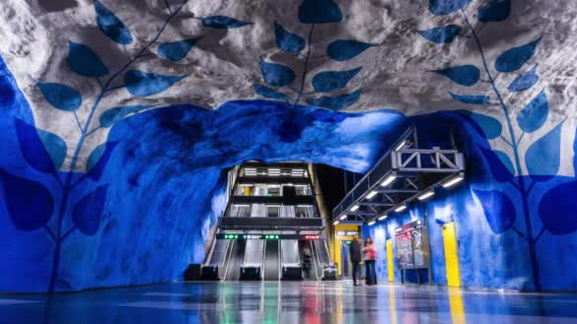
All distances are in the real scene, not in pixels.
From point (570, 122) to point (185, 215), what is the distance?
14832 millimetres

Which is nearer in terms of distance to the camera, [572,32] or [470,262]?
[572,32]

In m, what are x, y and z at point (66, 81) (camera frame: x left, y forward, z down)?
(4.51, 7.98, -1.64)

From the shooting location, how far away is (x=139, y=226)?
12.9 metres

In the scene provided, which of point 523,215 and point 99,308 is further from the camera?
point 523,215

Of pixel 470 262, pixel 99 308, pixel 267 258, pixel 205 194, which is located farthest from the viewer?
pixel 267 258

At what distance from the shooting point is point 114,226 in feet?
36.0

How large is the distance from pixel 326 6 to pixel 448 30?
8.05 ft

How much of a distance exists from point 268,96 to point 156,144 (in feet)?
12.5

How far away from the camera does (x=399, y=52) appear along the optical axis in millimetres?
8057

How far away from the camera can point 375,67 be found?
28.0 feet

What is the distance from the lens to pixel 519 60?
8075mm

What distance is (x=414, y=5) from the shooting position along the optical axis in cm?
679

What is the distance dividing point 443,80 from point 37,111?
8810 mm

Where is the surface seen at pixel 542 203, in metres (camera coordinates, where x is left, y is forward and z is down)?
(-5.81, 8.87, 0.94)

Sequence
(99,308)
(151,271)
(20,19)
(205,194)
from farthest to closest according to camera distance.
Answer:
(205,194)
(151,271)
(20,19)
(99,308)

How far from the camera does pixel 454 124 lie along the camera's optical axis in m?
11.2

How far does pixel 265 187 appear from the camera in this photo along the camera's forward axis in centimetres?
3250

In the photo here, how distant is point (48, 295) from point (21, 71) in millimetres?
4360

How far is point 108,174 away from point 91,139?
1.20 meters

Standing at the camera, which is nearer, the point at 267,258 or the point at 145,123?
the point at 145,123

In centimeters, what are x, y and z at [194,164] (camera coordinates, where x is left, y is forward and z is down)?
(335, 1400, 10)

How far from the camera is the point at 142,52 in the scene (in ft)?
25.3
